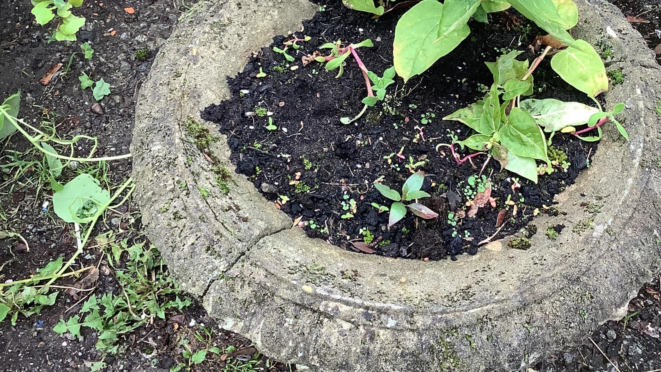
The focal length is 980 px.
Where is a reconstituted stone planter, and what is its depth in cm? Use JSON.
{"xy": [384, 290], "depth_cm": 104.2}
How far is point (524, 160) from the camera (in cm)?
115.0
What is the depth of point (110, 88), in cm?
172.5
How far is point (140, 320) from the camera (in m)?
1.468
